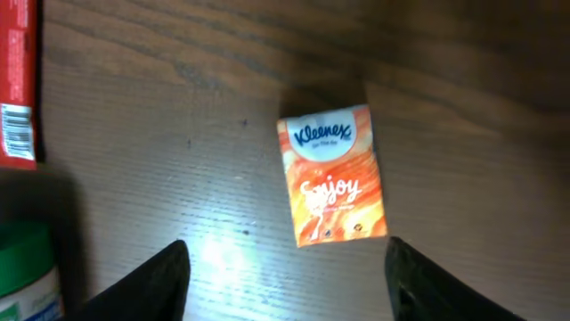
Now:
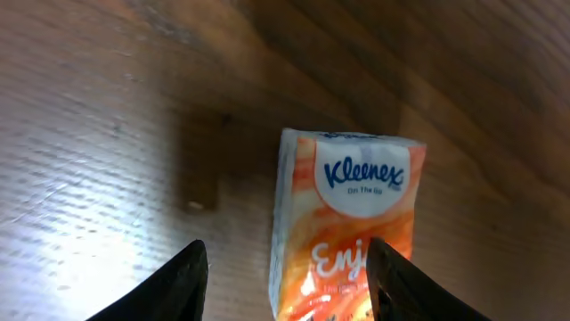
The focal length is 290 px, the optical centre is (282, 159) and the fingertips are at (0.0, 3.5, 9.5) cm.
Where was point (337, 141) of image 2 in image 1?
[301, 117]
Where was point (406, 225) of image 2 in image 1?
[365, 161]
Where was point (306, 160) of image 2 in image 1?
[283, 133]
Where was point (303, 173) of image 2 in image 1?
[282, 141]
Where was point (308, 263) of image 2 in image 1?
[300, 197]
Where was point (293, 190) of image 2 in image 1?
[281, 153]
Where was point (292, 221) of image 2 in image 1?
[286, 172]
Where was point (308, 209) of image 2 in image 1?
[291, 163]
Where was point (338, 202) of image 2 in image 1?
[308, 154]
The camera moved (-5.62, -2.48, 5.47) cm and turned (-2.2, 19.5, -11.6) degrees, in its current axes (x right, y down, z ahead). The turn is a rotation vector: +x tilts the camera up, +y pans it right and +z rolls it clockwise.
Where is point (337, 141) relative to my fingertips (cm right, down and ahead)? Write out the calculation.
Same point in image 1: (301, 117)
Lens distortion: small
Corrected for the turn = (301, 117) rotated by (2.2, -19.5, 11.6) degrees = (210, 99)
Disparity in x = 210 - 337 = -127 px
Pixels from centre = 210 - 282 = -72 px
Depth = (focal length * move right - pixels from centre * move ahead) / disparity = (290 * (-5.62) - (-72) * 5.47) / (-127) = (-1629.8 - (-393.84)) / (-127) = -1235.96 / (-127) = 9.7 cm
Right of the camera = (x - centre x) * depth / focal length = (337 - 282) * 9.7 / 290 = 1.8 cm
Down from the camera = (y - centre y) * depth / focal length = (141 - 159) * 9.7 / 290 = -0.6 cm
Offset = (right, down, depth) - fingertips = (1.8, -0.6, 9.7) - (0.0, 3.5, 9.5) = (1.8, -4.1, 0.2) cm
Would closing now pinch that exact spot? no
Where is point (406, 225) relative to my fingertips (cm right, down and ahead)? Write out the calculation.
Same point in image 1: (365, 161)
Lens distortion: small
Corrected for the turn = (365, 161) rotated by (2.2, -19.5, 11.6) degrees = (264, 156)
Disparity in x = 264 - 406 = -142 px
Pixels from centre = 264 - 282 = -18 px
Depth = (focal length * move right - pixels from centre * move ahead) / disparity = (290 * (-5.62) - (-18) * 5.47) / (-142) = (-1629.8 - (-98.46)) / (-142) = -1531.34 / (-142) = 10.8 cm
Right of the camera = (x - centre x) * depth / focal length = (406 - 282) * 10.8 / 290 = 4.6 cm
Down from the camera = (y - centre y) * depth / focal length = (225 - 159) * 10.8 / 290 = 2.5 cm
Offset = (right, down, depth) - fingertips = (4.6, 2.5, 10.8) - (0.0, 3.5, 9.5) = (4.6, -1.0, 1.3) cm
Would closing now pinch that exact spot? no
